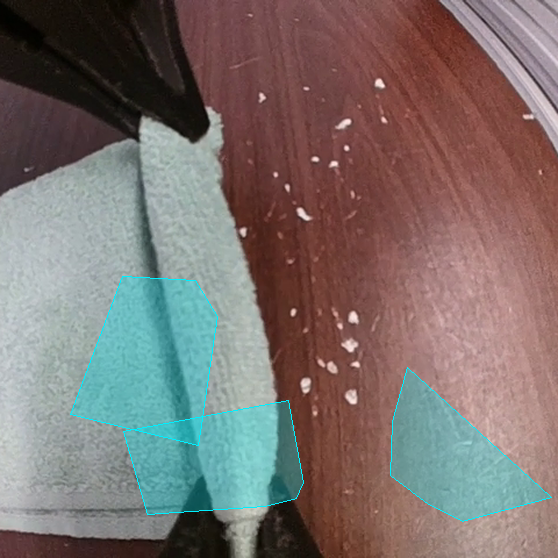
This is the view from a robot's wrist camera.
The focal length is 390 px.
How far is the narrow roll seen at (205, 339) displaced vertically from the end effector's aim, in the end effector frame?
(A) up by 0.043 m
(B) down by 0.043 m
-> (A) up by 0.043 m
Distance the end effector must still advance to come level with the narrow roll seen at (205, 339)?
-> 0.008 m
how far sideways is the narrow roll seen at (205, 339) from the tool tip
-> left by 0.008 m
